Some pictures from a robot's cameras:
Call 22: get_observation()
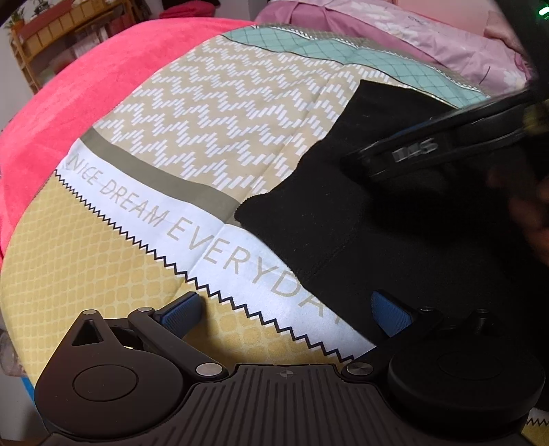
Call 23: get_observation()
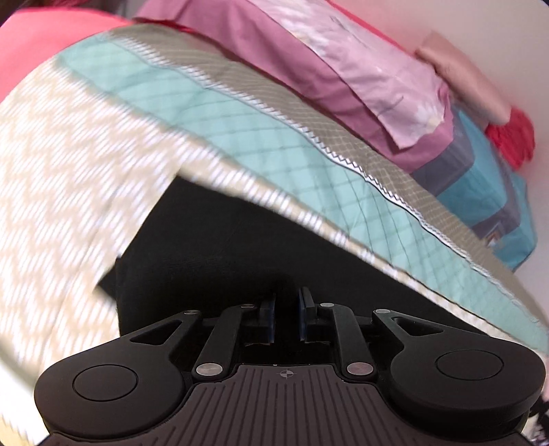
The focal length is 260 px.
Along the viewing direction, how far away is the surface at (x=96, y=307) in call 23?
159 mm
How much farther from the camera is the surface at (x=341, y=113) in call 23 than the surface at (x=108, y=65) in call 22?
421 mm
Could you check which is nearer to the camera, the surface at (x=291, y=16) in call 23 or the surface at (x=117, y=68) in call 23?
the surface at (x=117, y=68) in call 23
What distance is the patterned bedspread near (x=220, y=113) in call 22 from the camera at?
260 mm
